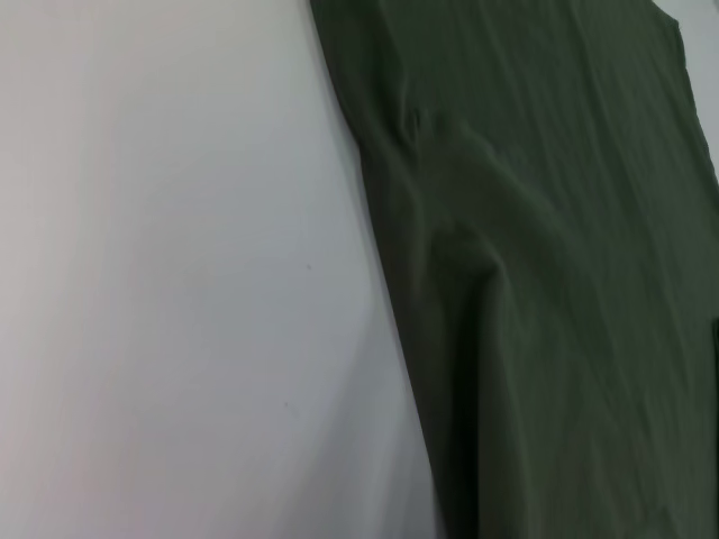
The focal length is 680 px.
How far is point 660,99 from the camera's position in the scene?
0.585 metres

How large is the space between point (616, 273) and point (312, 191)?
0.734 feet

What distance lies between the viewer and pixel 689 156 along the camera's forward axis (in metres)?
0.582

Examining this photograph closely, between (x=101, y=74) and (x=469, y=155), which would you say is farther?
(x=469, y=155)

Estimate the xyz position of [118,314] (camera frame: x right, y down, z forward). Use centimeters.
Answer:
(-5.6, 1.0, 16.6)

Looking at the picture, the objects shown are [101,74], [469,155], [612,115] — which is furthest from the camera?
[612,115]

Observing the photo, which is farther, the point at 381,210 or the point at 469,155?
the point at 469,155

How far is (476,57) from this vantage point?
1.182 feet

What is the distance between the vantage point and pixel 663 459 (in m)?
0.336

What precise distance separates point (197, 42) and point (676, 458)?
300 mm

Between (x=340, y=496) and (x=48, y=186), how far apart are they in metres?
0.113

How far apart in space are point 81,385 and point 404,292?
12.1 centimetres

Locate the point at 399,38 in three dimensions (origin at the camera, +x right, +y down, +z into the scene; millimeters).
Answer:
(21, -105, 308)

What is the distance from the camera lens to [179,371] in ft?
0.565

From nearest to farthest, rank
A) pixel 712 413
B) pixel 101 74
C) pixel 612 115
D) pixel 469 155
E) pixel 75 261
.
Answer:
1. pixel 75 261
2. pixel 101 74
3. pixel 469 155
4. pixel 712 413
5. pixel 612 115

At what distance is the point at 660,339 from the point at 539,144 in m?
0.132

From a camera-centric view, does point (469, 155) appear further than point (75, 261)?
Yes

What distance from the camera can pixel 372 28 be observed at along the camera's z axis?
0.934ft

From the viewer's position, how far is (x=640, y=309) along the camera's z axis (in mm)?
392

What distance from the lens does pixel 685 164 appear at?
22.35 inches

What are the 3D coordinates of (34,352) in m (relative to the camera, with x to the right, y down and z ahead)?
(-0.069, 0.017, 0.149)

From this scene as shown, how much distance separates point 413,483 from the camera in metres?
0.217

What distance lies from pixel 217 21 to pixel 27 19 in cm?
6.8
